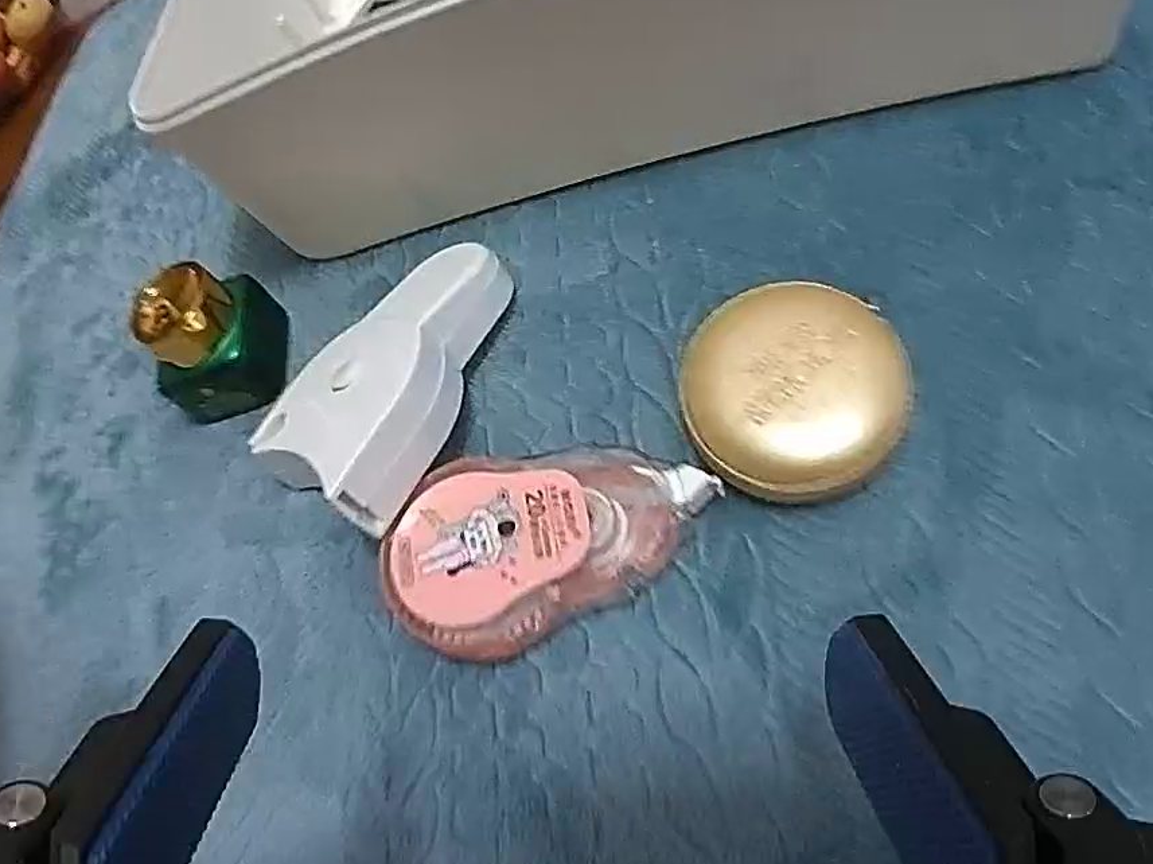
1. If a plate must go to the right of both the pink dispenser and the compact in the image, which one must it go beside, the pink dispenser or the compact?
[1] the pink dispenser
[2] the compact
[2] the compact
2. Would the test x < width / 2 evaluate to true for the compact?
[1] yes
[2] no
[2] no
